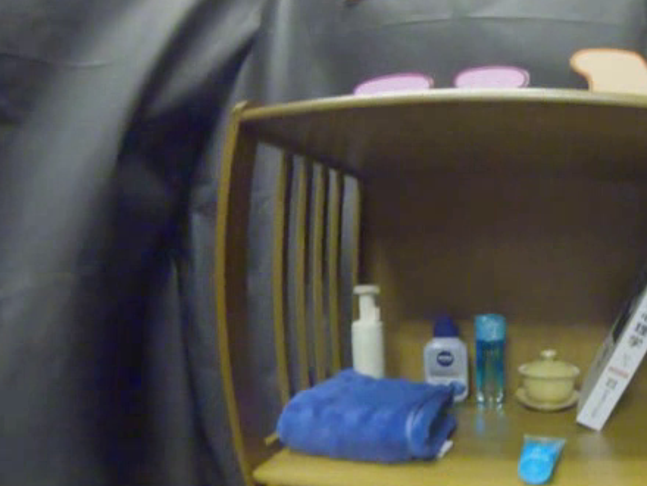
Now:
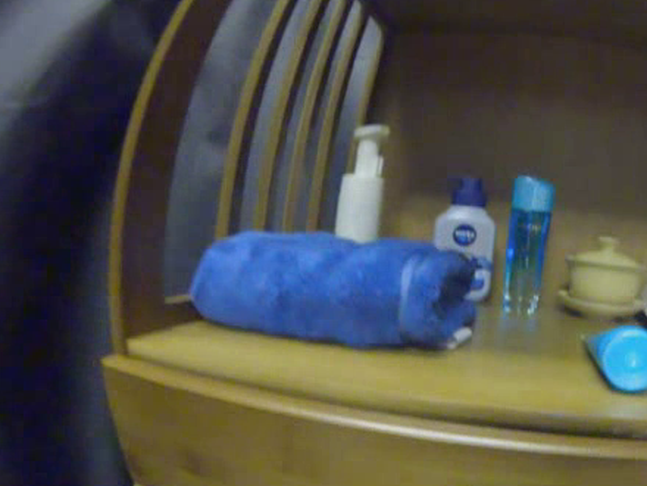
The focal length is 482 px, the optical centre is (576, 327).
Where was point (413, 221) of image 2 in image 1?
[408, 340]
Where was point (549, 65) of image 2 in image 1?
[494, 202]
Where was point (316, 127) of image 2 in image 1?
[326, 283]
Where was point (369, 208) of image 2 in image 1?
[376, 347]
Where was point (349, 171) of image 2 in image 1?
[356, 318]
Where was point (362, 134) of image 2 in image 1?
[360, 291]
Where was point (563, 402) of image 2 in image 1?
out of view
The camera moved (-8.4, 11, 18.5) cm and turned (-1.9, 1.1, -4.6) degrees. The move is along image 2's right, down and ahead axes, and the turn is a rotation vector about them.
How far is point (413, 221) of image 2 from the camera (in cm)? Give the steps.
Same point in image 1: (408, 340)
Lens distortion: too large to triangulate
Depth by eye ~ 51.0 cm
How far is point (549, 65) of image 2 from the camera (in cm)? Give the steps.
Same point in image 1: (494, 202)
Lens distortion: too large to triangulate
Depth by eye ~ 48.9 cm
